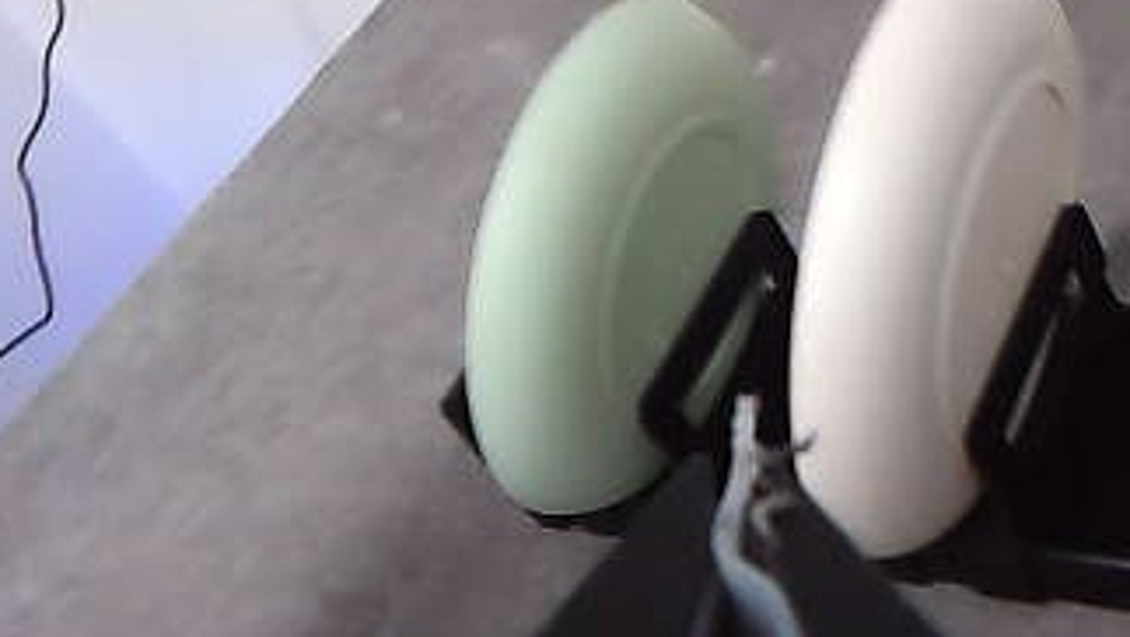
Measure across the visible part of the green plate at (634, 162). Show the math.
Physical size ≈ 18.2 cm
Edge pixels: (507, 488), (705, 17)
Size in pixels = √((705 − 507)² + (488 − 17)²) = 511 px
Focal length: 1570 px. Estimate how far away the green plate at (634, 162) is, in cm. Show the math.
Distance = focal length × physical size ÷ size in pixels = 1570 × 18.2 ÷ 511 = 55.9 cm
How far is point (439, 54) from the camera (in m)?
1.07
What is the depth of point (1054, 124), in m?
0.51
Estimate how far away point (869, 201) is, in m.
0.42
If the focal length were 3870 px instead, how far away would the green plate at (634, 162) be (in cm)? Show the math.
Distance = focal length × physical size ÷ size in pixels = 3870 × 18.2 ÷ 511 = 137.8 cm
